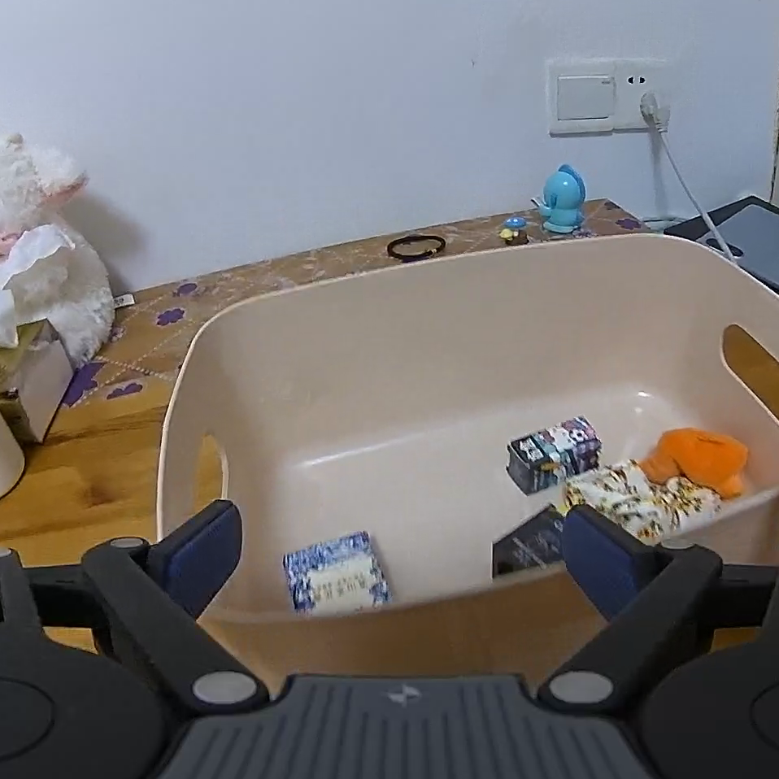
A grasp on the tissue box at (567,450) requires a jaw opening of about 0.030 m.
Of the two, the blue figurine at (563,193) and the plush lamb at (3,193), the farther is the blue figurine.
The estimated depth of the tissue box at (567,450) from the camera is 0.333 m.
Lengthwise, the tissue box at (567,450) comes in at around 0.056 m.
